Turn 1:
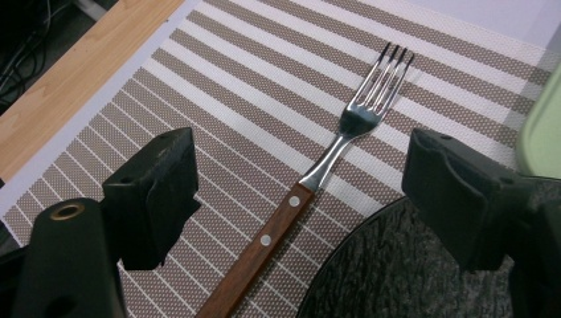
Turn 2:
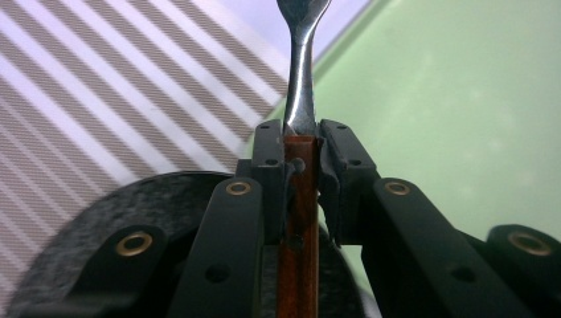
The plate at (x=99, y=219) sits 0.172 meters from the camera.
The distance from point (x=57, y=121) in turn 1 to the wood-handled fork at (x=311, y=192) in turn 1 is 0.237 meters.
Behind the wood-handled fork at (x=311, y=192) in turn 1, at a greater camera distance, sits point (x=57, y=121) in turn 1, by 0.084 meters.
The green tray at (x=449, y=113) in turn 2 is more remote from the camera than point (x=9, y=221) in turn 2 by 0.038 meters.
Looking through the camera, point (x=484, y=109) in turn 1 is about 0.170 meters away.
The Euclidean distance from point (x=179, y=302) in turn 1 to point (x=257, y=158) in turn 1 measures 0.096 meters.
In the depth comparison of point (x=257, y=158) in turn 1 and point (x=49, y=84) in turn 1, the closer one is point (x=257, y=158) in turn 1.
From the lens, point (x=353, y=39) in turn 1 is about 0.207 meters away.
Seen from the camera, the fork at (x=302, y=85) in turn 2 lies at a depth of 0.108 meters.
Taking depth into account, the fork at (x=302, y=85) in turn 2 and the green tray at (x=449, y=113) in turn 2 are 0.168 meters apart.
